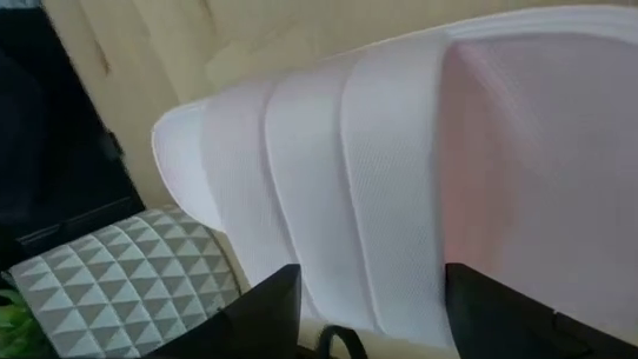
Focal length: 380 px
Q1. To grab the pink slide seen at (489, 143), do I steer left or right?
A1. right

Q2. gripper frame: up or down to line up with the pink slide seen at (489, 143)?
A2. up

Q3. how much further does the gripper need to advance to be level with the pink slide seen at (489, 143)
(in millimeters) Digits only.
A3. 20

